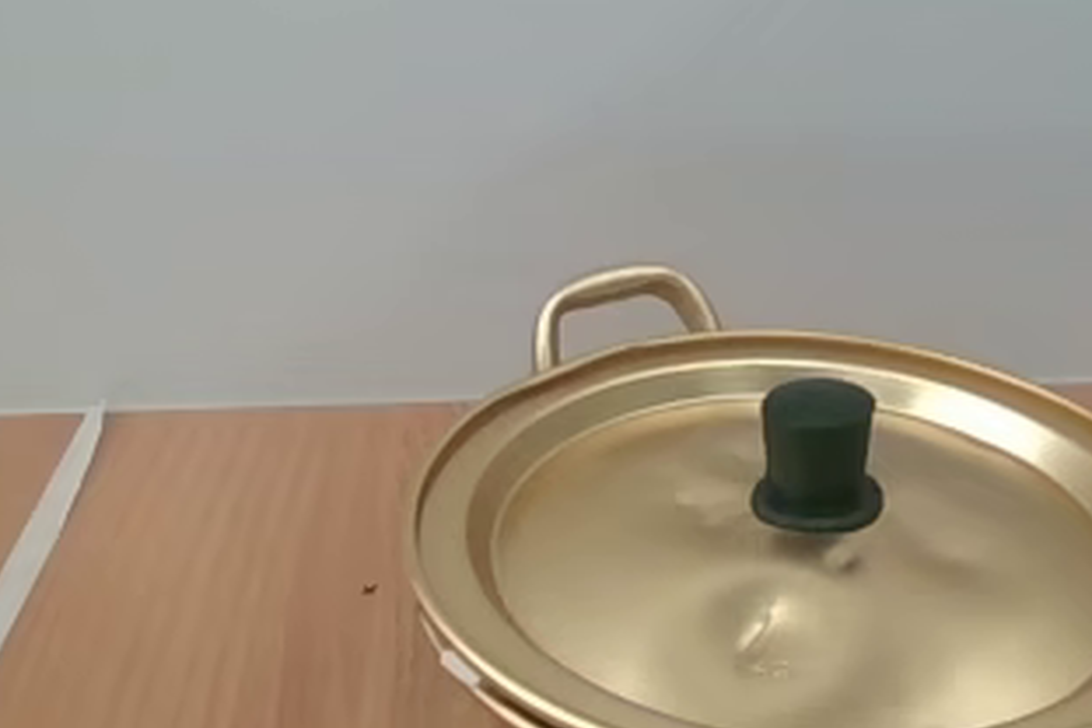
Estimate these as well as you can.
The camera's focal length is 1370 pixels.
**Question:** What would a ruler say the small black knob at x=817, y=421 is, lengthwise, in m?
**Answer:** 0.03 m

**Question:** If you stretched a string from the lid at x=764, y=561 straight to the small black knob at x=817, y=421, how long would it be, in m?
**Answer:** 0.03 m

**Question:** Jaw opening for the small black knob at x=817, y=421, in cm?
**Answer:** 2 cm

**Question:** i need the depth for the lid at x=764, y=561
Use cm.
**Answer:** 27 cm

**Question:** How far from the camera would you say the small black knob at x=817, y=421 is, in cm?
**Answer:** 27 cm

